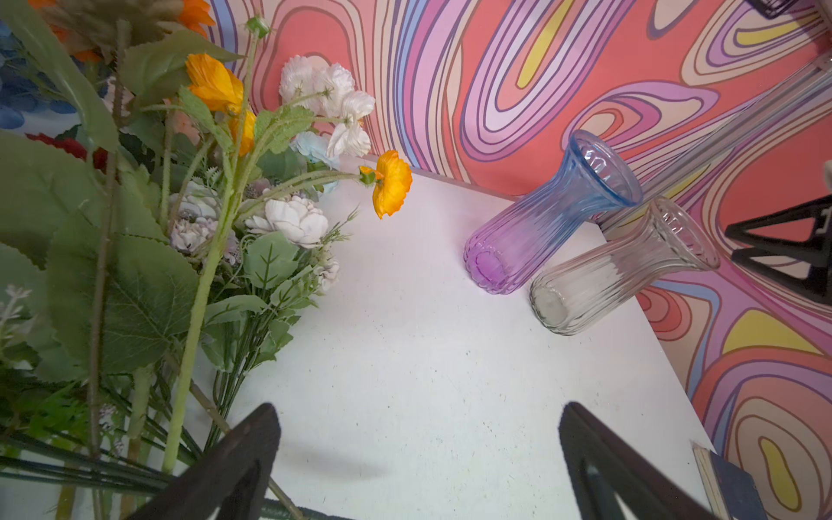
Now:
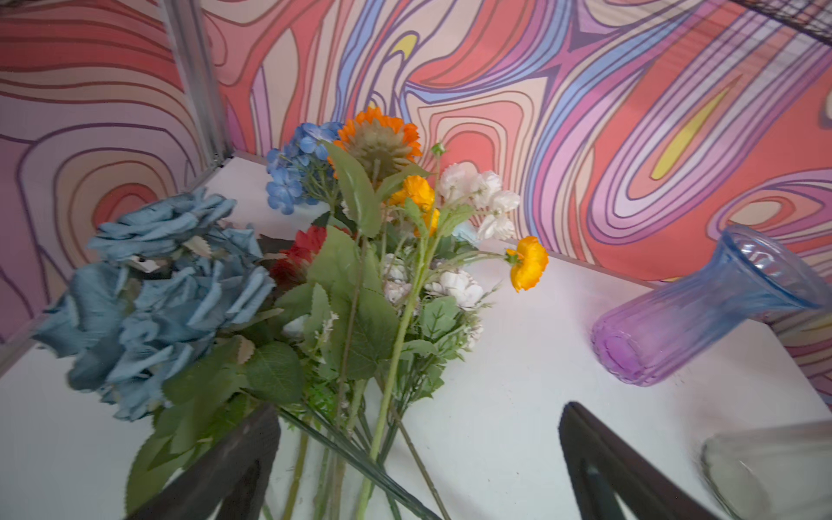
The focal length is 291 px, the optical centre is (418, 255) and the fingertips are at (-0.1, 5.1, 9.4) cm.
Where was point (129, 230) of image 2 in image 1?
out of view
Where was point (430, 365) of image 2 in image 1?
[272, 321]
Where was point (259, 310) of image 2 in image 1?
out of view
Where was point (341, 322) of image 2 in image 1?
[71, 294]
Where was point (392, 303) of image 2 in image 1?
[186, 251]
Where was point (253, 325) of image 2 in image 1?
out of view
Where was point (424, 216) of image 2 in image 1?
[228, 121]
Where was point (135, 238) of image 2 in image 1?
out of view
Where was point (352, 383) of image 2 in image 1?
[131, 375]
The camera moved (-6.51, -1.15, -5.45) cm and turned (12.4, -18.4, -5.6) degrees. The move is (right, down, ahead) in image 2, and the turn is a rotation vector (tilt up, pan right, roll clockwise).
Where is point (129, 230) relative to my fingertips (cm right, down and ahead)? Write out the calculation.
In image 1: out of view, so can't triangulate
Depth by eye ~ 19.1 cm
Right of the camera = (x - centre x) * depth / focal length = (129 - 418) * 19.1 / 291 = -19.0 cm
Down from the camera = (y - centre y) * depth / focal length = (230 - 255) * 19.1 / 291 = -1.6 cm
From the fingertips = (right, down, depth) - fingertips = (-19.0, -1.6, 19.1) - (-0.1, 5.1, 9.4) = (-18.9, -6.7, 9.7) cm
Between the fingers? no
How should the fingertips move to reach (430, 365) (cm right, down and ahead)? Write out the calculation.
In image 1: (272, 321)
Lens distortion: small
Without the rotation = (272, 321) rotated by (-12.4, 18.4, 5.6) degrees = (362, 371)
Parallax in x = 362 - 430 = -68 px
Pixels from centre = 362 - 418 = -56 px
Depth = (focal length * move right - pixels from centre * move ahead) / parallax = (291 * (-6.51) - (-56) * (-5.45)) / (-68) = (-1894.41 - 305.2) / (-68) = -2199.61 / (-68) = 32.3 cm
Right of the camera ~ 1.4 cm
Down from the camera ~ 11.5 cm
From the fingertips = (right, down, depth) - fingertips = (1.4, 11.5, 32.3) - (-0.1, 5.1, 9.4) = (1.5, 6.4, 22.9) cm
Between the fingers? no
